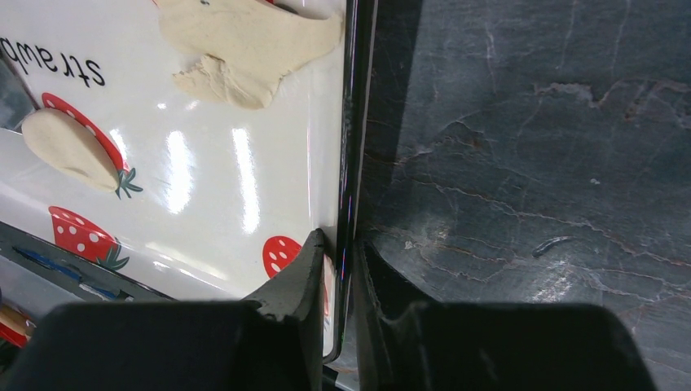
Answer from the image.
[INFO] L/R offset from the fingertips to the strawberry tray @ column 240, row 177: Left: 4 centimetres
